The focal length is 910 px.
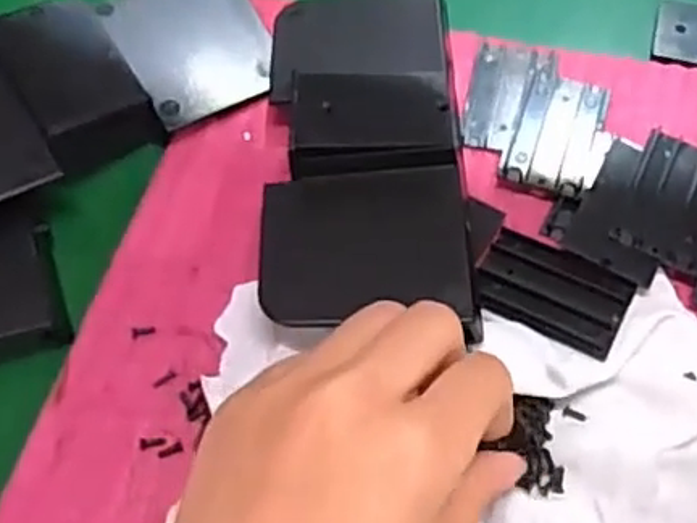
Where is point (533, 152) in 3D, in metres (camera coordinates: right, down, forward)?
(0.072, -0.042, 0.348)

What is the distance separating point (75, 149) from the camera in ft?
1.171

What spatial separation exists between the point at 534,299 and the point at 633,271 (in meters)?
0.039

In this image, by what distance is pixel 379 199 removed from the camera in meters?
0.326

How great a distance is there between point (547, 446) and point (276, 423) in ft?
0.342

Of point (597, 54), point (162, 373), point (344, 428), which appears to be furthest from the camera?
point (597, 54)

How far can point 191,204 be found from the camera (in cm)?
36.0

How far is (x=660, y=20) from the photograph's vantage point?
1.276 feet

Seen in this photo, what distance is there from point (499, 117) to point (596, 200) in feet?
0.192

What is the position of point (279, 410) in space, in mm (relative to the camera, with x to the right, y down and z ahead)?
(-17, 38, 247)

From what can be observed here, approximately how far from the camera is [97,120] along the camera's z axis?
0.362m

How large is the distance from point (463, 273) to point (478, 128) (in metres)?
0.082

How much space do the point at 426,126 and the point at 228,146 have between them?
3.46 inches

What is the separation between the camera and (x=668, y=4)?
393mm

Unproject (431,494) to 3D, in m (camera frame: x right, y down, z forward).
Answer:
(0.021, 0.058, 0.233)

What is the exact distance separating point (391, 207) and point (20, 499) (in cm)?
15.0

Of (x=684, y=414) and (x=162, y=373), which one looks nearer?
(x=684, y=414)

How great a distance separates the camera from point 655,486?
11.59 inches

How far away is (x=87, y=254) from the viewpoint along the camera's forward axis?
375mm

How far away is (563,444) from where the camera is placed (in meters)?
0.303

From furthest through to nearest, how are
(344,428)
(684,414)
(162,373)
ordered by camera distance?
1. (162,373)
2. (684,414)
3. (344,428)

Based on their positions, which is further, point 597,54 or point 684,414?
point 597,54
